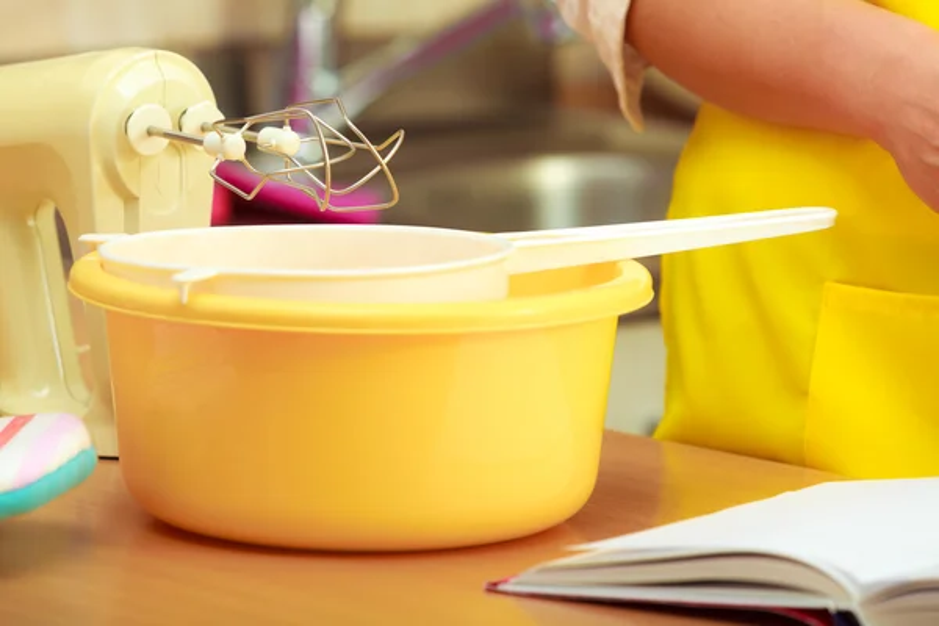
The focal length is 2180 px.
Give the depth of the bowl rim relative to the camera. [centimetres] Roughly is fine.

The bowl rim sits about 98 centimeters away.

Tell me the distance from the viewpoint to the surface at (881,115). [centimetres] Roughly is fine.

Depth: 129 centimeters.

Which is nearer in depth, the stainless steel sink or the mixer whisk attachment located at (295,152)?

The mixer whisk attachment, it seems.

How far away does the surface at (237,341) sit from the point where this was shot (centimetres)? Roughly is fine.

It's about 100 centimeters away.

Roughly how far is the stainless steel sink located at (536,176) from the bowl rim located at (370,313) in the actual scene (centimetres)? Roughly is fine.

Somewhere around 131 centimeters.

Please tell me the depth of the yellow plastic bowl as seen from the camera. [centimetres] Roughly is fine.

Estimated at 100 centimeters.

Depth estimate for the surface at (183,279), please. [centimetres] Roughly is fine.

Looks like 98 centimeters.

